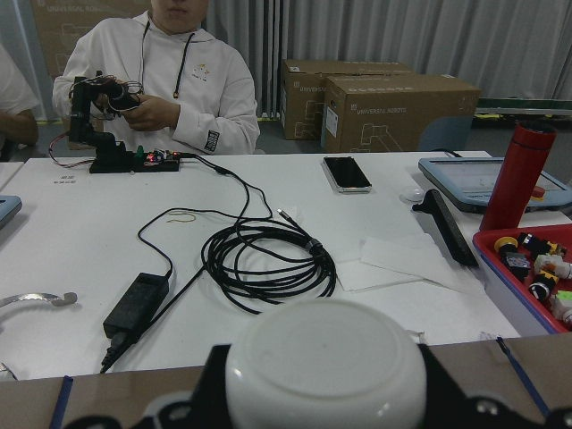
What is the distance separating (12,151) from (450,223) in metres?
1.29

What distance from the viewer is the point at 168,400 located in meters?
0.41

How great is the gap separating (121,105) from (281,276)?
676 millimetres

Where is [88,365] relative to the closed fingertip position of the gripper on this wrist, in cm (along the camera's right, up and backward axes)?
(-26.4, -13.5, -36.6)

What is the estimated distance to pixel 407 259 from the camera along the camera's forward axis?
73.7cm

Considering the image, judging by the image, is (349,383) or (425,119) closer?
(349,383)

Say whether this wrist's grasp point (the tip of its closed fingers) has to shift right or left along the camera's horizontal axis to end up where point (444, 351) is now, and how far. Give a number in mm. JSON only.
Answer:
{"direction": "right", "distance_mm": 168}

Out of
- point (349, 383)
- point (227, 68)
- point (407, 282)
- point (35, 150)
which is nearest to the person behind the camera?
point (349, 383)

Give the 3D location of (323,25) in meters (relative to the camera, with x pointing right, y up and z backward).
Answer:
(0.267, 1.398, -3.071)

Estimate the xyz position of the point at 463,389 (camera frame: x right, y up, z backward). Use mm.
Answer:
(186, -185, -439)

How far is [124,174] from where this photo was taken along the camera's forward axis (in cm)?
95.3

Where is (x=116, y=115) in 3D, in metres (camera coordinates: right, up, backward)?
(-0.458, 0.265, -1.112)

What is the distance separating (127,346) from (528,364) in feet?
1.60

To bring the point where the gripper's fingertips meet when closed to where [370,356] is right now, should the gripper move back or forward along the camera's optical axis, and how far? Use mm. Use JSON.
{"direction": "back", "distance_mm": 41}

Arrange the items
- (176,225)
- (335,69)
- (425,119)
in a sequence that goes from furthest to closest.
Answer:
(335,69), (425,119), (176,225)

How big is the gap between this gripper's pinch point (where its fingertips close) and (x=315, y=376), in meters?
0.05

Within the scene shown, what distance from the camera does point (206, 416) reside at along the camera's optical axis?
110 mm

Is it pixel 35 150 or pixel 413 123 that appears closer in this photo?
pixel 35 150

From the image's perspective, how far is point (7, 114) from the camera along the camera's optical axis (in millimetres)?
1239

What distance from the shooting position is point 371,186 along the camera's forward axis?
0.94m

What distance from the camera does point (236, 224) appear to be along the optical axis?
0.80 m

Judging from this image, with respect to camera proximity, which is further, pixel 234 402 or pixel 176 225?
pixel 176 225

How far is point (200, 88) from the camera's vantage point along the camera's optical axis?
4.048 ft

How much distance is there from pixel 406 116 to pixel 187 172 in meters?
1.98

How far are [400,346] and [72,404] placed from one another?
0.40 meters

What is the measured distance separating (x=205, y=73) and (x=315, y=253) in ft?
2.53

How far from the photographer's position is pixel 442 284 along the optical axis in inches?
27.01
